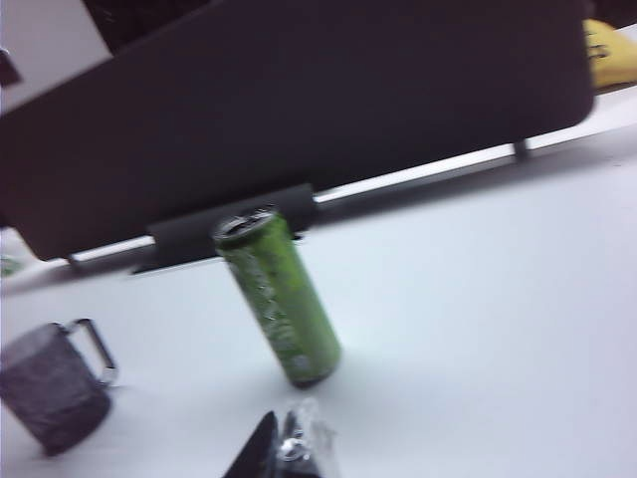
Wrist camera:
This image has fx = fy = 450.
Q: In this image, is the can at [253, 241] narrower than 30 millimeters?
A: No.
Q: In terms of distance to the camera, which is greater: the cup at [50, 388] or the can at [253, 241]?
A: The cup.
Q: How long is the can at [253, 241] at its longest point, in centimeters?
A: 15.1 centimeters.
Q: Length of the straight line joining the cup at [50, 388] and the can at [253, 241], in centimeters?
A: 25.3 centimeters.
